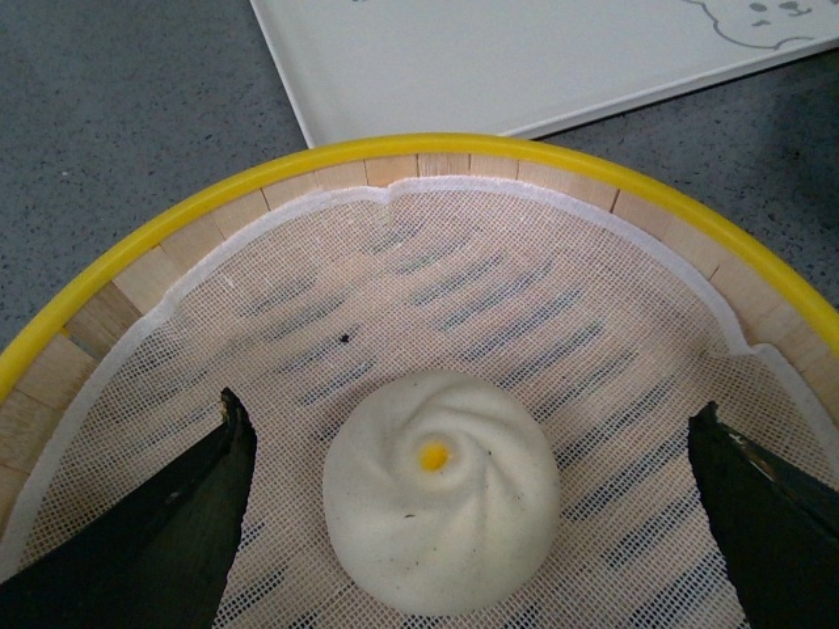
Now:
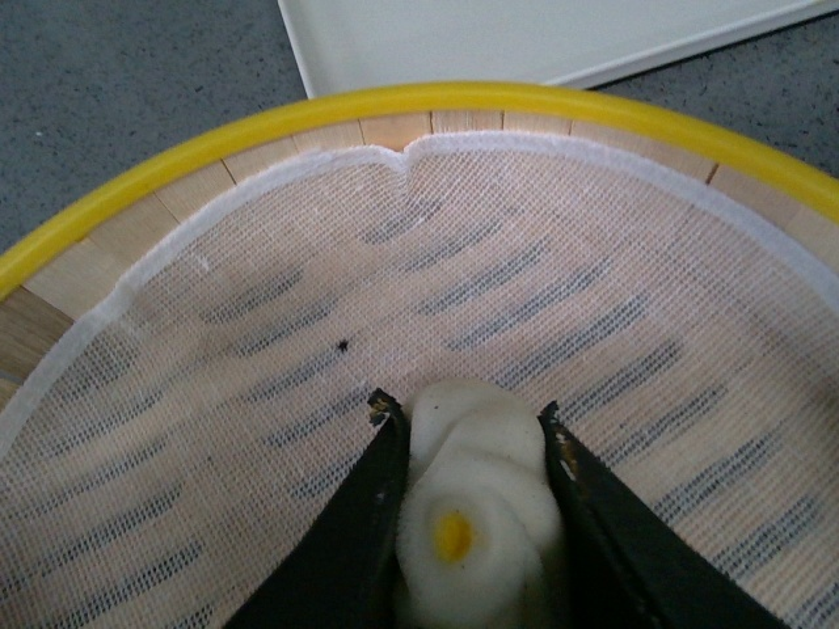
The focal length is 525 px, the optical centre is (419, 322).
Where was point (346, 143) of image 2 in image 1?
[345, 184]
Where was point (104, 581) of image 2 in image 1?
hidden
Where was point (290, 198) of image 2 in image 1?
[301, 225]
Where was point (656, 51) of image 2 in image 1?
[582, 111]
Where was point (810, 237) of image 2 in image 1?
[673, 247]
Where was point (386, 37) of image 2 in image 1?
[365, 96]
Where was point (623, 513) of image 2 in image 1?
on the gripper
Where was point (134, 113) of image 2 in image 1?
[150, 158]
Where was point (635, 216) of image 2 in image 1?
[559, 236]
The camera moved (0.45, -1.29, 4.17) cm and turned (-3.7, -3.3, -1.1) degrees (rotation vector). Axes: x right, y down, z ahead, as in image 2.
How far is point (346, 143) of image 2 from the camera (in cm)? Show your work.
In image 1: (345, 184)
Lens distortion: small
Corrected for the turn = (345, 184) rotated by (3.7, 3.3, 1.1) degrees = (378, 147)
Shift in x = 378 − 346 = 32 px
Pixels from centre = 378 − 419 = -41 px
Depth = (focal length × move right − pixels from centre × move ahead) / shift = (525 × 0.45 − (-41) × 4.17) / 32 = (236.25 − (-170.97)) / 32 = 407.22 / 32 = 12.7 cm
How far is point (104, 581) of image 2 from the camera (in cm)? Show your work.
In image 1: hidden, so can't triangulate
Depth ≈ 11.2 cm
